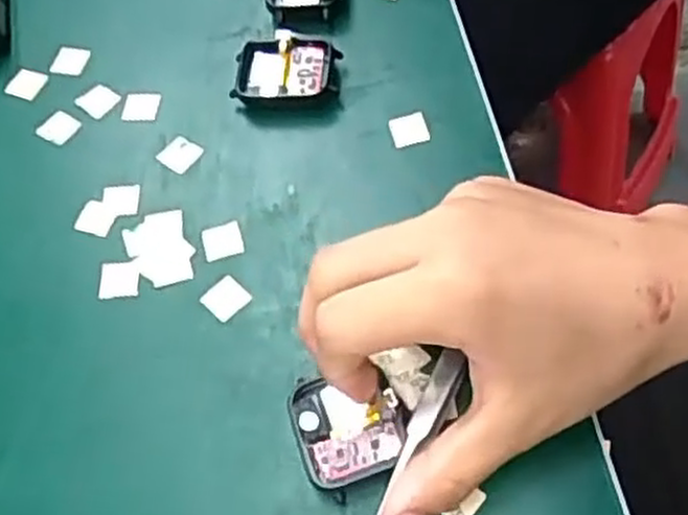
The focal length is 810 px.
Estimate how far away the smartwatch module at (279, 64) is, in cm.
37.1
